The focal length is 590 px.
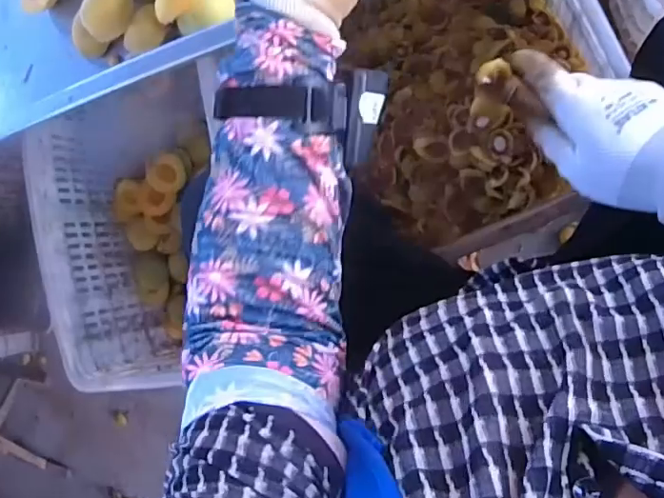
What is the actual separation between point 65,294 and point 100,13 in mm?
431

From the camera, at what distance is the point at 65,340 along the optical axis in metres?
0.783

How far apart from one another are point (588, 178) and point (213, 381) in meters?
0.259

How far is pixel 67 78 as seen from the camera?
1.952 ft

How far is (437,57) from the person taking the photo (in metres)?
0.677

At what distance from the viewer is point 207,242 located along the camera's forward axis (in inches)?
14.25

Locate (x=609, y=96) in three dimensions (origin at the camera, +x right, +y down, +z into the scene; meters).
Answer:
(0.175, -0.092, 0.332)

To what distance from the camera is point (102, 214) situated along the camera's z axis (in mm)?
903

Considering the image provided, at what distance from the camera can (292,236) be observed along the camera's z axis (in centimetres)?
35.7

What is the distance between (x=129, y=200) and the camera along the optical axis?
2.916ft

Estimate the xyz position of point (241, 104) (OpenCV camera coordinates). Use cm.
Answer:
(-5.7, -8.7, 35.4)

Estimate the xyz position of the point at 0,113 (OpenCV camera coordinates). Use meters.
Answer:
(-0.433, -0.144, 0.658)

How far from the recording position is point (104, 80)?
526 mm

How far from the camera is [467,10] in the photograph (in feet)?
2.324
